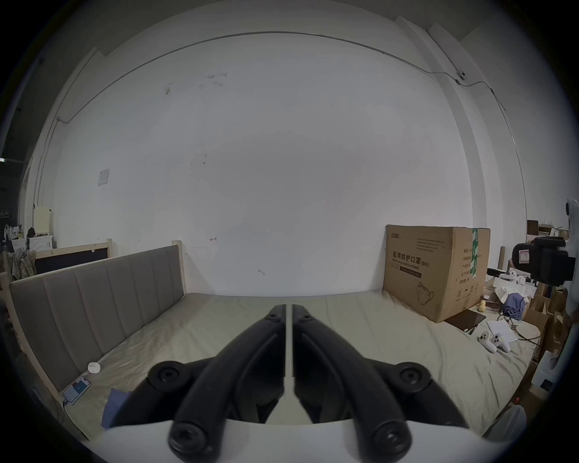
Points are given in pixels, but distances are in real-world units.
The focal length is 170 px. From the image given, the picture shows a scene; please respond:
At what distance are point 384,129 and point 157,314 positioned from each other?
2042mm

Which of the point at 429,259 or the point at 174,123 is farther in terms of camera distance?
the point at 174,123

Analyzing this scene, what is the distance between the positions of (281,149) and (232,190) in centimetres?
44.1

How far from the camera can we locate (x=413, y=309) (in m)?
0.77

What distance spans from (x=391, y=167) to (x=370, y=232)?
555 millimetres

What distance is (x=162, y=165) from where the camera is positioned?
104.2 cm

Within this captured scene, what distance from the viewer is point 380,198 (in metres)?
1.14

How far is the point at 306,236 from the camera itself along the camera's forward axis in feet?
3.71

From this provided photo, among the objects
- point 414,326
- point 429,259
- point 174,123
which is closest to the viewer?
point 414,326

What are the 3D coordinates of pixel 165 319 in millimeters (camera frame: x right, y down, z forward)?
(-651, 458, 666)

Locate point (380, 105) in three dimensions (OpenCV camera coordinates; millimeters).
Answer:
(799, -1124, 1099)

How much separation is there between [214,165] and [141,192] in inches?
27.86

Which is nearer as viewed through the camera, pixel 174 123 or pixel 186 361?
pixel 186 361

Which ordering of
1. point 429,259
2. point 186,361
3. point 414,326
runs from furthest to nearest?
point 429,259
point 414,326
point 186,361

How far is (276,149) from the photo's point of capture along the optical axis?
109.3 centimetres

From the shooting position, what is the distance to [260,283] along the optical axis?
3.691 ft

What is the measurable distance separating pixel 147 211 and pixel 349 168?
1.58 metres

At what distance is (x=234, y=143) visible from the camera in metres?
1.07

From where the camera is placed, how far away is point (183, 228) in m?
1.08

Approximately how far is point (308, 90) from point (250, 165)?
0.81 m

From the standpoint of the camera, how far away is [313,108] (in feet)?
3.57

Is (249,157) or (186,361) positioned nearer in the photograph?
(186,361)

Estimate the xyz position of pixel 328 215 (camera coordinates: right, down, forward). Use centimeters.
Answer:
(26.3, -11.2, 113.2)
